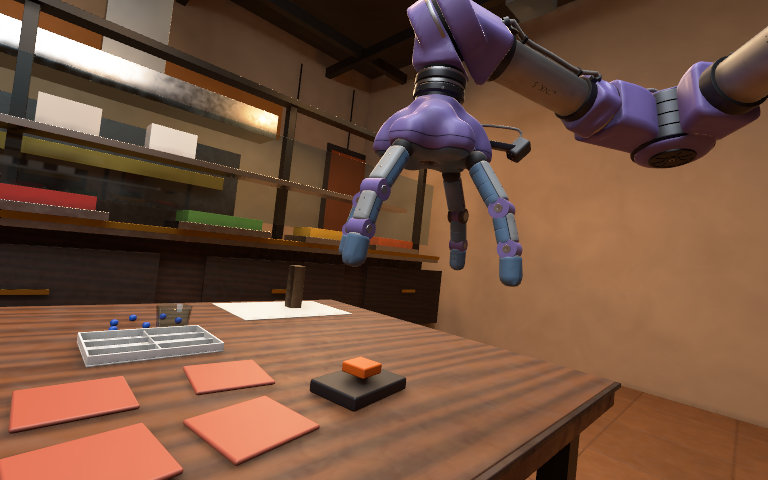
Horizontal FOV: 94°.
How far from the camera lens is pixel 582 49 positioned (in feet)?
12.656

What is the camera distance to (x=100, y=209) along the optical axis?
8.177ft

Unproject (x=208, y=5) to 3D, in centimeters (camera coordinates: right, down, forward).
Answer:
(-214.5, -286.6, 441.8)

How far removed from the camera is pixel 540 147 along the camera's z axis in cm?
407.7

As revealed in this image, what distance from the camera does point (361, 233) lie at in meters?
0.326

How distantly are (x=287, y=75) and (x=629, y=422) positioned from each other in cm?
547.3

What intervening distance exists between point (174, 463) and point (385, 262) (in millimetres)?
3712

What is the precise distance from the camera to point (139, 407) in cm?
43.1

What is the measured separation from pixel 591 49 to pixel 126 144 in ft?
14.081

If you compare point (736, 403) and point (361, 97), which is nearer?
point (736, 403)

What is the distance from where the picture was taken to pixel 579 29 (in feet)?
12.795

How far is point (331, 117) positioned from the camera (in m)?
3.282

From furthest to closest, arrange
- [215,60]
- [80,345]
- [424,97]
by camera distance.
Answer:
[215,60] > [80,345] > [424,97]

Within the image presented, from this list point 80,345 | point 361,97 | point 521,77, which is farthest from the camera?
point 361,97

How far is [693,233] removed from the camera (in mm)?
3068

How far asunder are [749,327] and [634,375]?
91.5 cm

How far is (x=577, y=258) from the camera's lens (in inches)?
145.36

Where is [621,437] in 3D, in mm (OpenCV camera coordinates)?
(1483, 1233, 2257)

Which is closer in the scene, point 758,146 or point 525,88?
point 525,88

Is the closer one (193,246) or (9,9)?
(193,246)

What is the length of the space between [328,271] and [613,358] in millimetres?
2797

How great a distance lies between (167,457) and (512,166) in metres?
4.450

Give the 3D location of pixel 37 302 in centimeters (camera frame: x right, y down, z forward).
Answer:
(-195.0, 35.2, 203.4)
